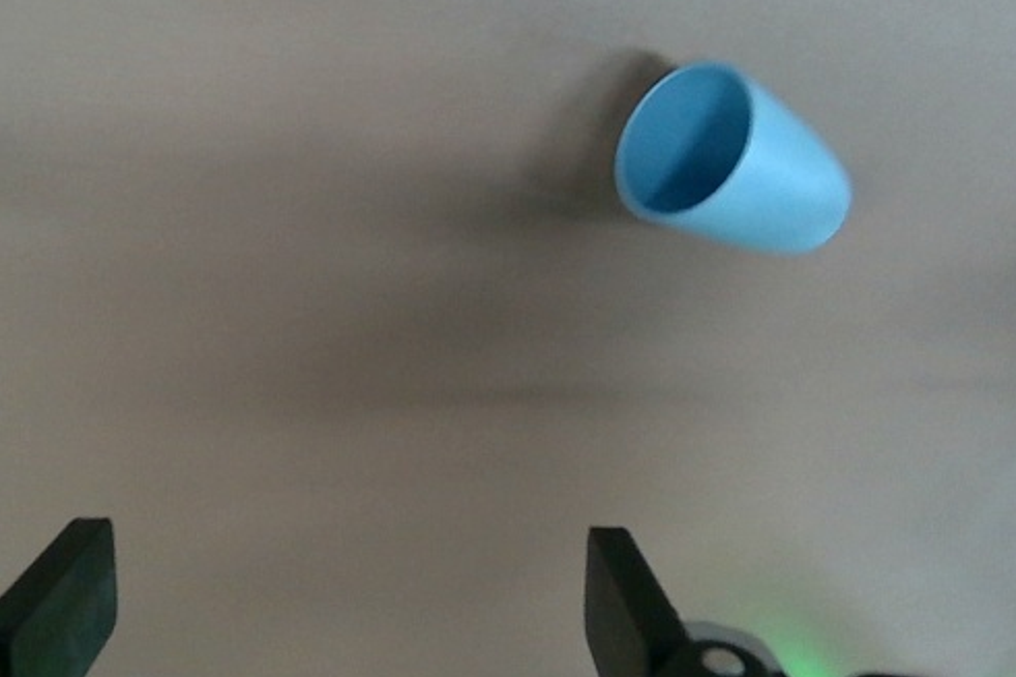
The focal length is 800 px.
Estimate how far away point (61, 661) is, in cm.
12.9
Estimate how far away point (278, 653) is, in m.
0.501
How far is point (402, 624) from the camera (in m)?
0.523
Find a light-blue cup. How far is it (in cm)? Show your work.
Pixel: (688, 164)
Opposite edges: (716, 240), (758, 86)
Size in pixels = sqrt((758 - 716)^2 + (240 - 86)^2) = 160 px
Real size ≈ 7.5 cm
Depth = focal length * real size / size in pixels = 800 * 7.5 / 160 = 37.5 cm
